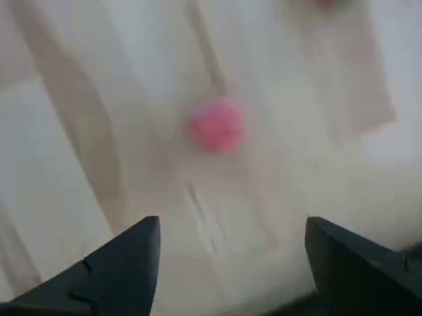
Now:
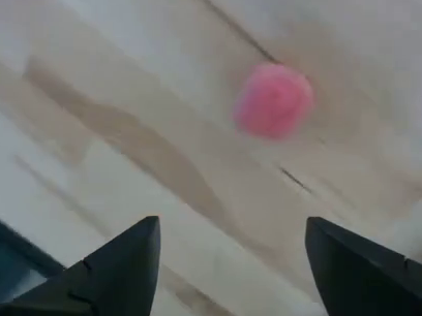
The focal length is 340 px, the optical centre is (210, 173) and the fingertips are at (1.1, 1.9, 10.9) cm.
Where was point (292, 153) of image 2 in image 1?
[209, 176]
